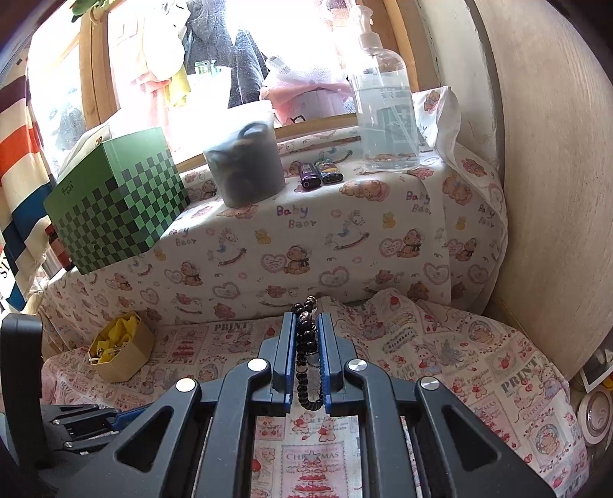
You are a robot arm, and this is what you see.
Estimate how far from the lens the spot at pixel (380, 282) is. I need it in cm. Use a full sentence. Measured from the camera, the spot at pixel (380, 282) is 28.0 cm away.
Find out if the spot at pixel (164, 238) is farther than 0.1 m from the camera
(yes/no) Yes.
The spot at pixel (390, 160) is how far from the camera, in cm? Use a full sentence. The z-distance from the camera to the spot at pixel (390, 160) is 24.9 cm.
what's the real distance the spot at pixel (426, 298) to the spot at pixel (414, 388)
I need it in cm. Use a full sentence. The vector from the spot at pixel (426, 298) to the spot at pixel (414, 388) has a length of 24.5 cm.
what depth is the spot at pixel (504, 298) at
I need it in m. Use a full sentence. In camera coordinates, the spot at pixel (504, 298) has a depth of 0.224 m.
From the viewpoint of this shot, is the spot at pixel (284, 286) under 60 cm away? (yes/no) Yes.
